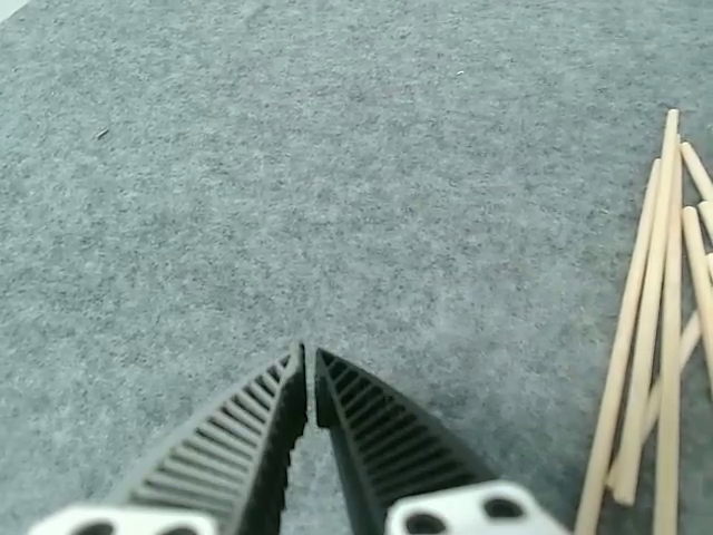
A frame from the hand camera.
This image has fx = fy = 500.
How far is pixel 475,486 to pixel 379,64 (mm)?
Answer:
217
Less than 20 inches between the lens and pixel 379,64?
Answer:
Yep.
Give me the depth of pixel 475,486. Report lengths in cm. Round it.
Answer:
8
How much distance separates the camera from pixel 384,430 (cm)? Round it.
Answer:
10
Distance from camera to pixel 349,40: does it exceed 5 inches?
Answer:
Yep.
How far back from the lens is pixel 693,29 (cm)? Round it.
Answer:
23
